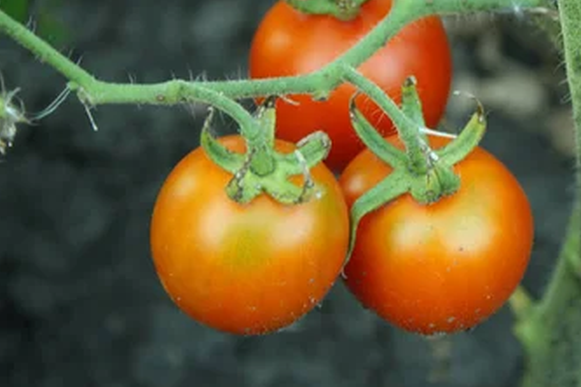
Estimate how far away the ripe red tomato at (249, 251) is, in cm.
50.8
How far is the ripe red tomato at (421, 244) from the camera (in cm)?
52.1
